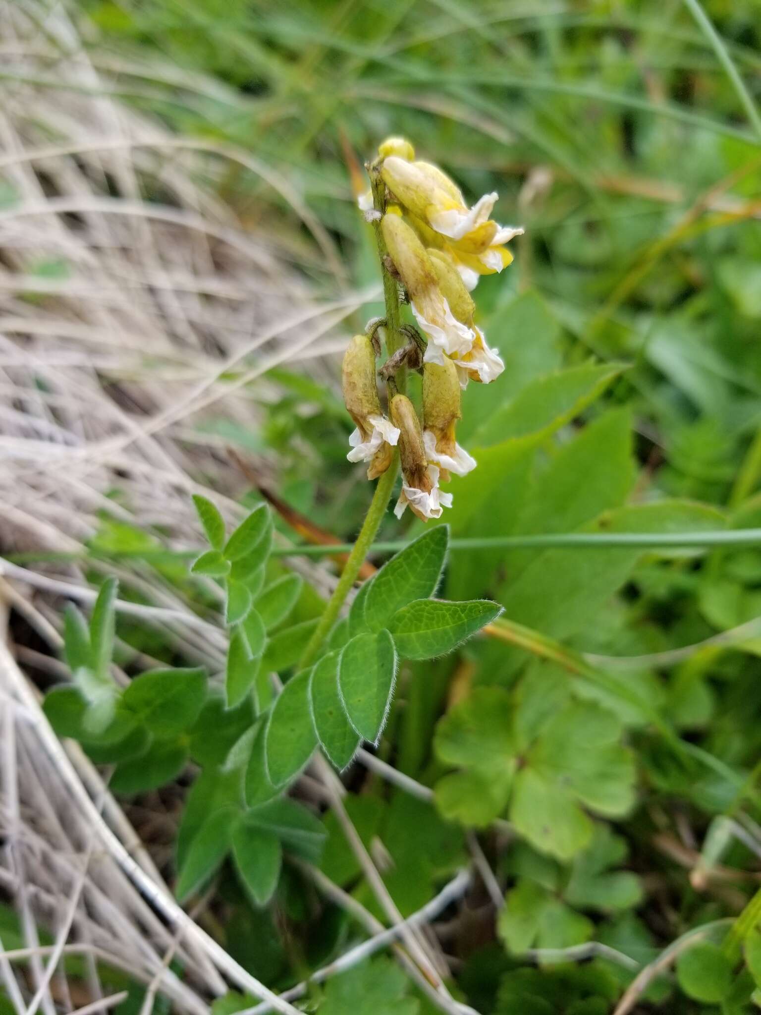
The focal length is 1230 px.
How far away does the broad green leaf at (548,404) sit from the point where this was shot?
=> 23.2 centimetres
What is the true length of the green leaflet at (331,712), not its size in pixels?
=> 1.6 centimetres
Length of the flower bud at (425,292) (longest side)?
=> 2.0 centimetres
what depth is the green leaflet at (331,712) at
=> 17.3 centimetres
